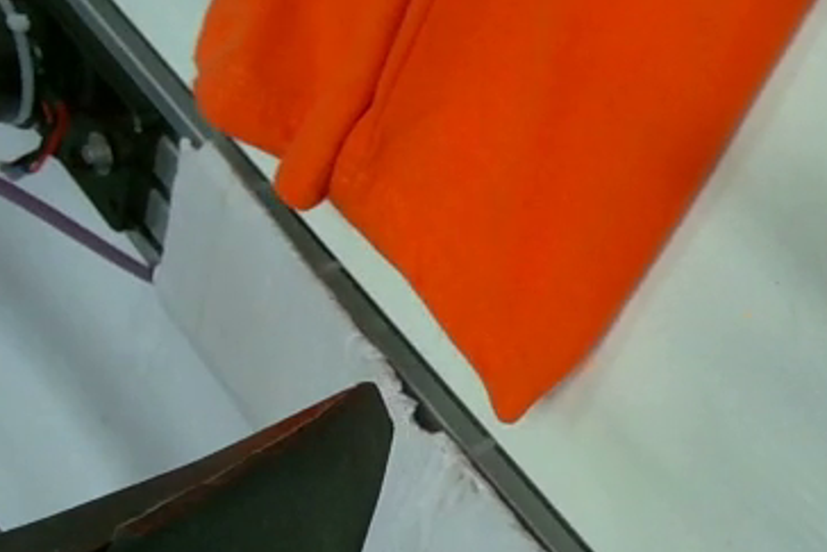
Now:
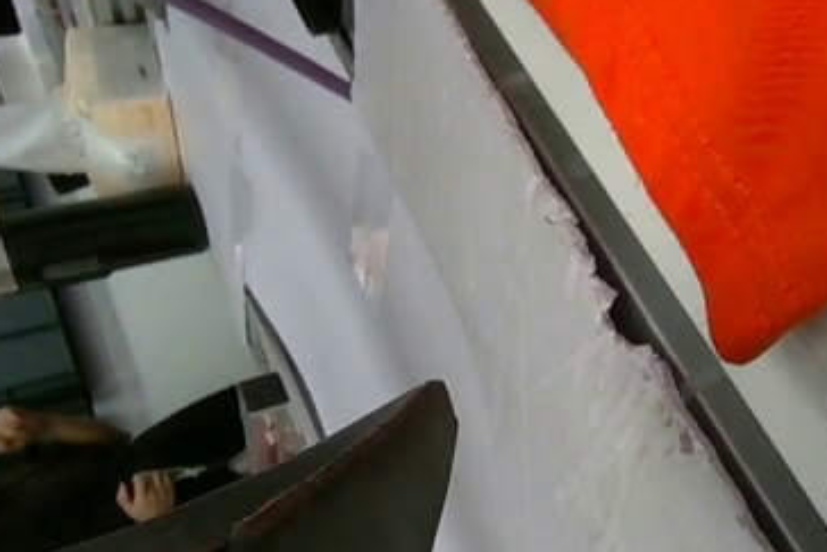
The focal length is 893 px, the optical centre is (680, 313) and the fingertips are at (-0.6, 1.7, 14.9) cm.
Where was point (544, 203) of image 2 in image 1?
[361, 349]
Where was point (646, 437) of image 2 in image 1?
[443, 491]
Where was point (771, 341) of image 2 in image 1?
[530, 404]
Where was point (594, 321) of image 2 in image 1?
[403, 421]
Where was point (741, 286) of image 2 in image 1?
[511, 377]
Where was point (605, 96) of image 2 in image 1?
[417, 285]
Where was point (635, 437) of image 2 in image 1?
[434, 494]
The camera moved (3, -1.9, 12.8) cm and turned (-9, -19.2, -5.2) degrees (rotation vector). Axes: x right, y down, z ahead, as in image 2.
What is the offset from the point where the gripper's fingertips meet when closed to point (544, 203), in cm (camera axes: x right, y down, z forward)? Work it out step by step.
In image 1: (361, 349)
Lens distortion: small
With the camera's turn undone = (361, 349) rotated by (9, 19.2, 5.2) degrees = (676, 195)
Parallax in x = 676 - 544 = 132 px
Pixels from centre = 676 - 680 = -4 px
Depth = (focal length * move right - pixels from centre * move ahead) / parallax = (893 * 3 - (-4) * 12.8) / 132 = (2679 - (-51.2)) / 132 = 2730.2 / 132 = 20.7 cm
Right of the camera = (x - centre x) * depth / focal length = (544 - 680) * 20.7 / 893 = -3.2 cm
Down from the camera = (y - centre y) * depth / focal length = (203 - 313) * 20.7 / 893 = -2.5 cm
Offset = (right, down, depth) - fingertips = (-3.2, -2.5, 20.7) - (-0.6, 1.7, 14.9) = (-2.6, -4.2, 5.8) cm
Is that point where the fingertips would close? no
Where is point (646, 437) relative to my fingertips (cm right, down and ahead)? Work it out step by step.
In image 1: (443, 491)
Lens distortion: small
With the camera's turn undone = (443, 491) rotated by (9, 19.2, 5.2) degrees = (741, 336)
Parallax in y = 336 - 437 = -101 px
Pixels from centre = 336 - 313 = 23 px
Depth = (focal length * move down - pixels from centre * move ahead) / parallax = (893 * (-1.9) - 23 * 12.8) / (-101) = (-1696.7 - 294.4) / (-101) = -1991.1 / (-101) = 19.7 cm
Right of the camera = (x - centre x) * depth / focal length = (646 - 680) * 19.7 / 893 = -0.8 cm
Down from the camera = (y - centre y) * depth / focal length = (437 - 313) * 19.7 / 893 = 2.7 cm
Offset = (right, down, depth) - fingertips = (-0.8, 2.7, 19.7) - (-0.6, 1.7, 14.9) = (-0.2, 1.0, 4.8) cm
Is that point where the fingertips would close? no
